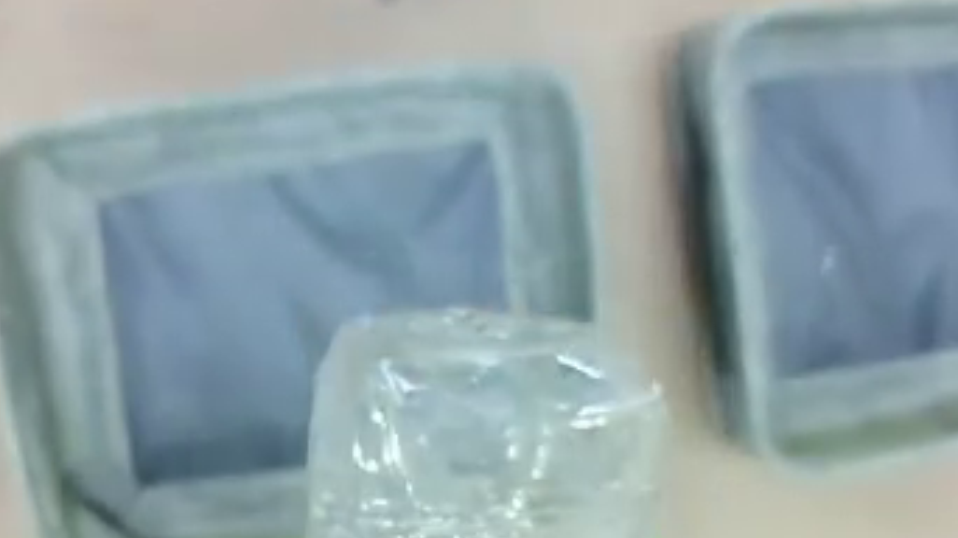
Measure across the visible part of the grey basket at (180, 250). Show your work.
True size ≈ 28.9 cm
Edges: (1, 361), (593, 287)
Size in the image = √((593 − 1)² + (361 − 287)²) = 597 px
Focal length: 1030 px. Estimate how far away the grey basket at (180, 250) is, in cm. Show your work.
Distance = focal length × true size / size in the image = 1030 × 28.9 / 597 = 49.9 cm
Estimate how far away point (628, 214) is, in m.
0.528
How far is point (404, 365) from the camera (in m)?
0.130
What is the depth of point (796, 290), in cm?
53.1
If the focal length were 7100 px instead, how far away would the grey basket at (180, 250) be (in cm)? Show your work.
Distance = focal length × true size / size in the image = 7100 × 28.9 / 597 = 343.7 cm
